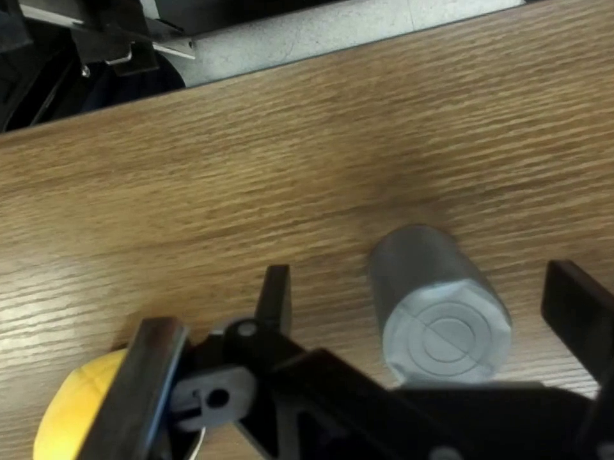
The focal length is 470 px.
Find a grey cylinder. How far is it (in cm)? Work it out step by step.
Pixel: (445, 323)
Edge pixels: (377, 316), (495, 294)
Size in the image = √((495 - 377)² + (316 - 294)²) = 120 px
Real size ≈ 3.8 cm
Depth = focal length × real size / size in the image = 470 × 3.8 / 120 = 14.9 cm
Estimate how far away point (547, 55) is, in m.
0.19
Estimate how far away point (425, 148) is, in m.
0.20
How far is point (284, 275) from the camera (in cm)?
14.4
